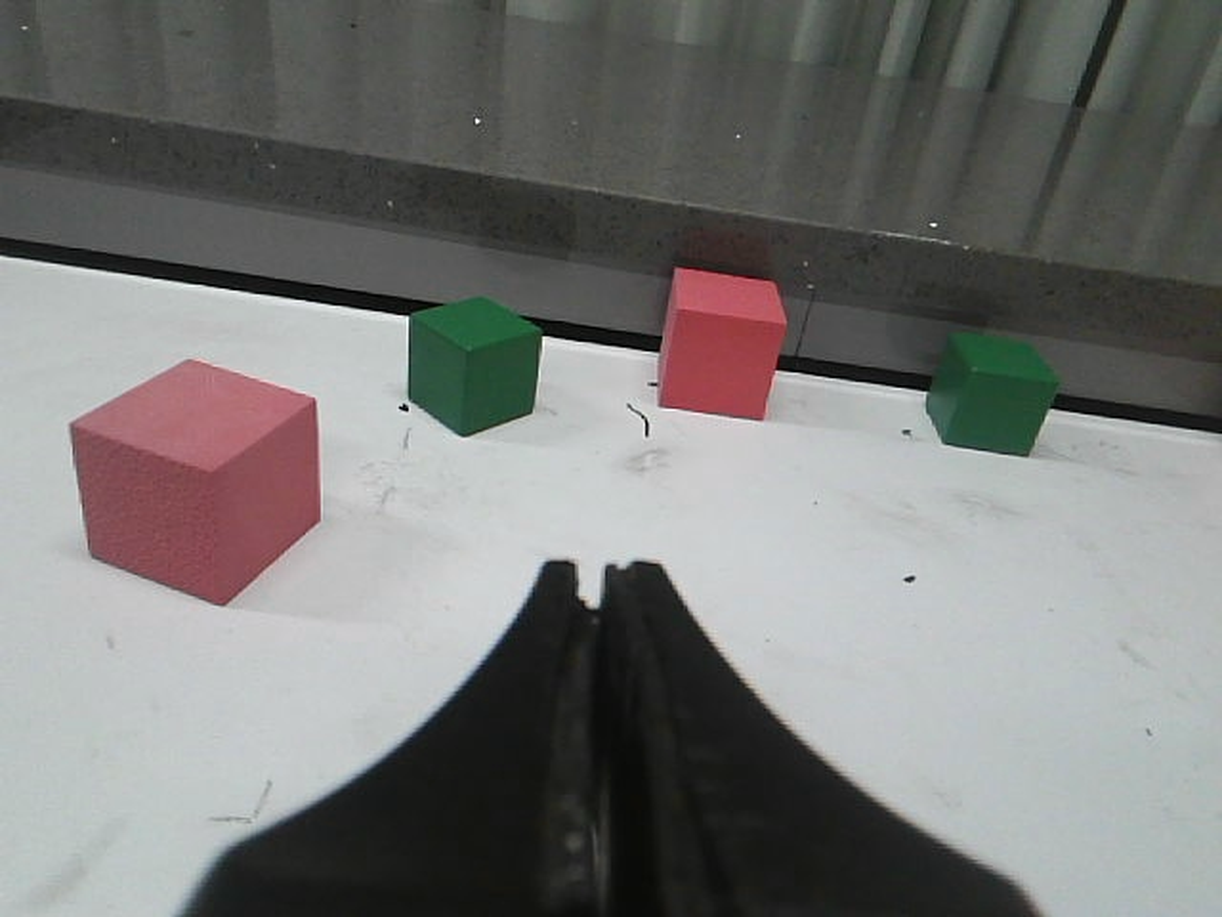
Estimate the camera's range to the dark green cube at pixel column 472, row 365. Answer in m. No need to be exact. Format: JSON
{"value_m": 0.44}
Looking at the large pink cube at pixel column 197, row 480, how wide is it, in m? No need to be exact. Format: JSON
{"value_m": 0.09}
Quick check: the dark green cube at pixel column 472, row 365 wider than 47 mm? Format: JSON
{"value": true}
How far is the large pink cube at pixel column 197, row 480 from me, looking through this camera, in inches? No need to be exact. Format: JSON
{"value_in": 12}
